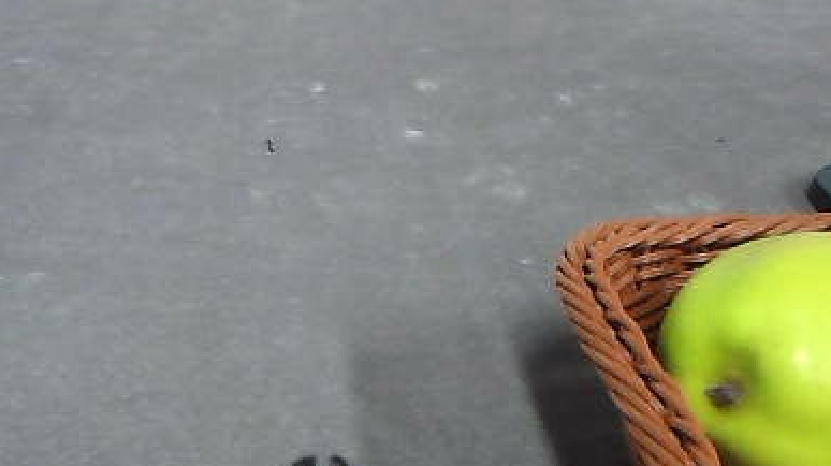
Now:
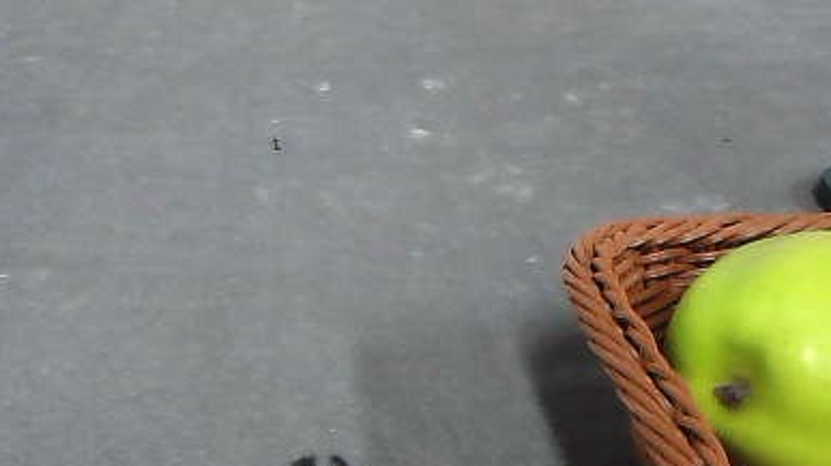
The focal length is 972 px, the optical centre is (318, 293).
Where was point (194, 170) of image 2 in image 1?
[188, 172]
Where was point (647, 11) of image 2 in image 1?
[641, 12]
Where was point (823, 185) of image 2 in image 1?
[816, 186]
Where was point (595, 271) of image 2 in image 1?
[588, 272]
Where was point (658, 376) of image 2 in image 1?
[650, 378]
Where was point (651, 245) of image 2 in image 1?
[644, 247]
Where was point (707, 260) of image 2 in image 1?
[699, 261]
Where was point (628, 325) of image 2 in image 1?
[620, 326]
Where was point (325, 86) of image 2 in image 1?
[319, 87]
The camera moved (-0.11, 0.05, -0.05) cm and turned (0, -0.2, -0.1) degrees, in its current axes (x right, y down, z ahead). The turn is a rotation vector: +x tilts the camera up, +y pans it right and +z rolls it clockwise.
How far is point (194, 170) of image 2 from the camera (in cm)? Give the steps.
In image 1: (188, 172)
Lens distortion: small
With the camera's turn undone = (188, 172) rotated by (0, 0.2, 0.1) degrees = (192, 172)
Parallax in x = 192 - 194 = -2 px, too small to triangulate
Depth by eye ≈ 48.2 cm
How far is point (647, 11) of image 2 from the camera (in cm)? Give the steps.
In image 1: (641, 12)
Lens distortion: small
With the camera's turn undone = (641, 12) rotated by (0, 0.2, 0.1) degrees = (645, 12)
Parallax in x = 645 - 647 = -2 px, too small to triangulate
Depth by eye ≈ 69.8 cm
